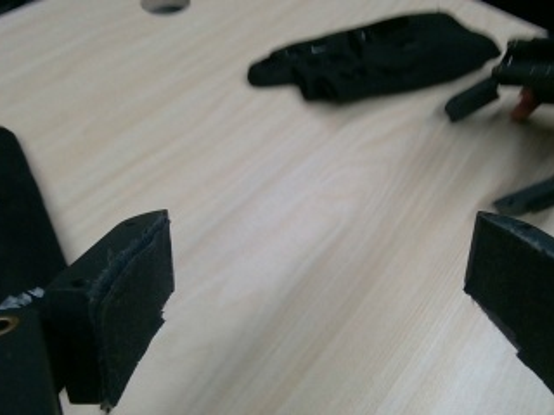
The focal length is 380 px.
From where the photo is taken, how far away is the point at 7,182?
0.24 meters

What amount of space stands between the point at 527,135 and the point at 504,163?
0.141ft

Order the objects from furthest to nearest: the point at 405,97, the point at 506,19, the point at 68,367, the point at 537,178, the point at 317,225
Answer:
the point at 506,19 → the point at 405,97 → the point at 537,178 → the point at 317,225 → the point at 68,367

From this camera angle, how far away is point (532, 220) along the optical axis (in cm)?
26.3

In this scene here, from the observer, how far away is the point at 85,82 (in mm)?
316

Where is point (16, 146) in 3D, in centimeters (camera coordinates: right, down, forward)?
(-18.0, -4.3, 26.3)

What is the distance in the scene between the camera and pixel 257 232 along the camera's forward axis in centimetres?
24.8

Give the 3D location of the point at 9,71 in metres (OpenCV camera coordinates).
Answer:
(-0.223, -0.113, 0.317)

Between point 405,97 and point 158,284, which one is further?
point 405,97

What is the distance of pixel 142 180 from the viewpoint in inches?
10.46

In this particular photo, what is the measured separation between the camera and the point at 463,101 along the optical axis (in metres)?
0.29

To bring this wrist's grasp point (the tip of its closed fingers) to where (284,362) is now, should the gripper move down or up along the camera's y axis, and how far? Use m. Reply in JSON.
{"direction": "down", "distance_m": 0.078}

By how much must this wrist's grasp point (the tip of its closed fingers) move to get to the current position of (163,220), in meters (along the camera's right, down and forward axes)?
(-0.039, -0.005, -0.027)

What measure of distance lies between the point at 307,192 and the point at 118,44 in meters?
0.23

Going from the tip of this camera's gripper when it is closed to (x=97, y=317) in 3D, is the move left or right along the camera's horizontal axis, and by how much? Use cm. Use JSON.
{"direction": "left", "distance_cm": 4.2}

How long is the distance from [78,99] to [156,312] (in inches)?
11.06

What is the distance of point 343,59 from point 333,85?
4.5 cm

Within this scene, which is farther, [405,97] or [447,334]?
[405,97]

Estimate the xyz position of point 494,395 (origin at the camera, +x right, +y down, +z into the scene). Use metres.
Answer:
(0.120, 0.104, 0.202)

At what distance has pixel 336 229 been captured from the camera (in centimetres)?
25.2

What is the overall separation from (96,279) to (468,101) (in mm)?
307

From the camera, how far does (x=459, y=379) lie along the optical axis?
0.675 feet

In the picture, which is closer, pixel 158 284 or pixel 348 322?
pixel 158 284

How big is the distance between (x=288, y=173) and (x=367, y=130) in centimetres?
8.0

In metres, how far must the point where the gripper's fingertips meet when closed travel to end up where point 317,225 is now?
0.14

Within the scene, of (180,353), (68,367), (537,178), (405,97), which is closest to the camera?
(68,367)

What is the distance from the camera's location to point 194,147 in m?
0.28
